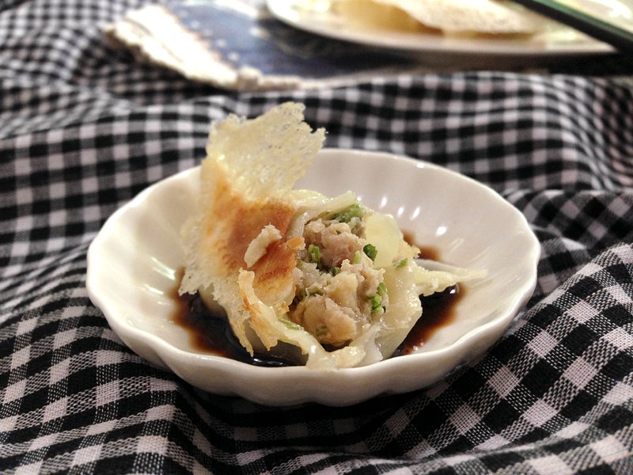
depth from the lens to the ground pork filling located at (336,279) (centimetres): 18.0
